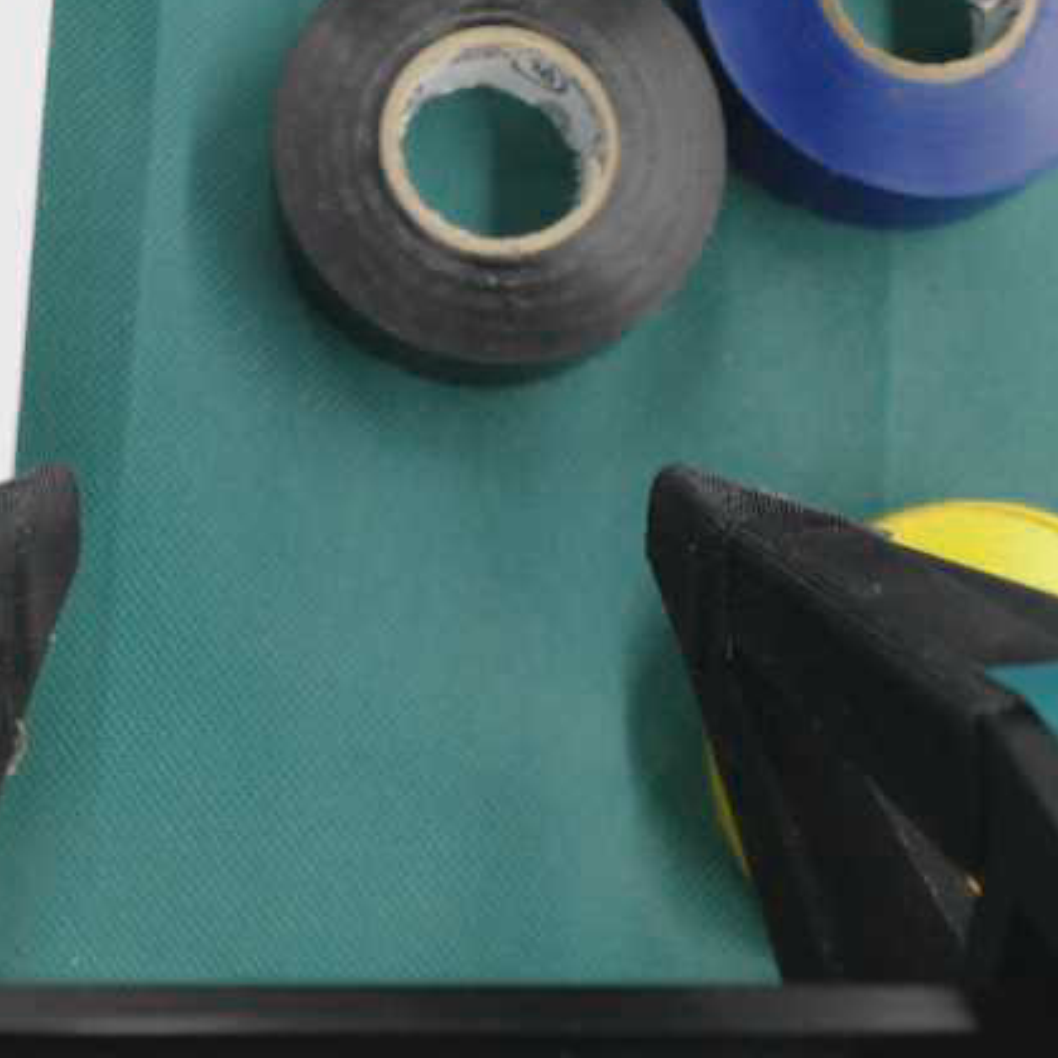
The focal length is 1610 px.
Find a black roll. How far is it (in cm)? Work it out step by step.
Pixel: (516, 11)
Edges: (276, 151), (723, 151)
Size in the image = 723 - 276 = 447 px
Real size ≈ 7.0 cm
Depth = focal length · real size / size in the image = 1610 · 7.0 / 447 = 25.2 cm
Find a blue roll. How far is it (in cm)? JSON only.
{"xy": [862, 135], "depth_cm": 25.2}
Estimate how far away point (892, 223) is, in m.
0.261
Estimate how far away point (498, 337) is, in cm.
24.3
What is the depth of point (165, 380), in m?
0.255
